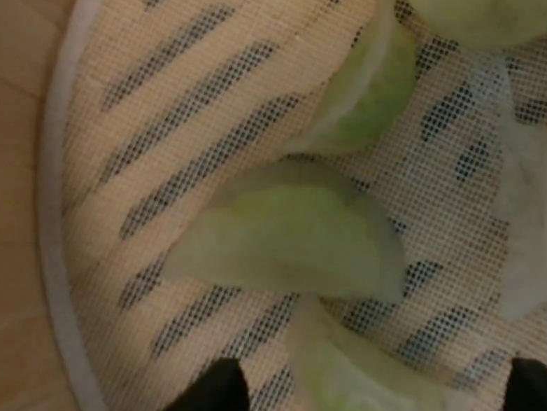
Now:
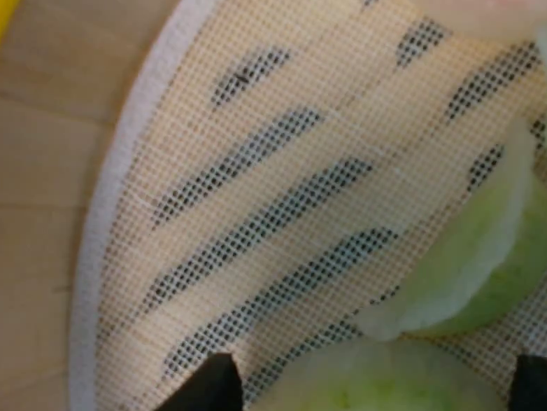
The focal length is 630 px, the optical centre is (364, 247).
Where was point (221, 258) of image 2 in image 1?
[154, 138]
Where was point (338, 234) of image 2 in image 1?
[244, 110]
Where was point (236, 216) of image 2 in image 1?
[162, 105]
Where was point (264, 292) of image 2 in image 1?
[192, 161]
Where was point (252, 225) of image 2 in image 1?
[176, 111]
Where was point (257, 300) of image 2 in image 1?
[186, 167]
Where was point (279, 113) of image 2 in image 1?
[188, 22]
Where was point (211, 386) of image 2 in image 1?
on the gripper
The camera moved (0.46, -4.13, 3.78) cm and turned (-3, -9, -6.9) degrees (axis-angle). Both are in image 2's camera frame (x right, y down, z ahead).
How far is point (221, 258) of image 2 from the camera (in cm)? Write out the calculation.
Same point in image 1: (154, 138)
Lens distortion: small
Corrected for the turn = (154, 138) rotated by (3, 9, 6.9) degrees = (273, 90)
Parallax in y = 90 - 258 = -168 px
Pixels from centre = 90 - 247 = -157 px
Depth = (focal length × move down - pixels from centre × move ahead) / parallax = (630 × (-4.13) - (-157) × 3.78) / (-168) = (-2601.9 - (-593.46)) / (-168) = -2008.44 / (-168) = 12.0 cm
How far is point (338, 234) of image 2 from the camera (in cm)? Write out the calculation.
Same point in image 1: (244, 110)
Lens distortion: small
Corrected for the turn = (244, 110) rotated by (3, 9, 6.9) degrees = (362, 70)
Parallax in y = 70 - 234 = -164 px
Pixels from centre = 70 - 247 = -177 px
Depth = (focal length × move down - pixels from centre × move ahead) / parallax = (630 × (-4.13) - (-177) × 3.78) / (-164) = (-2601.9 - (-669.06)) / (-164) = -1932.84 / (-164) = 11.8 cm
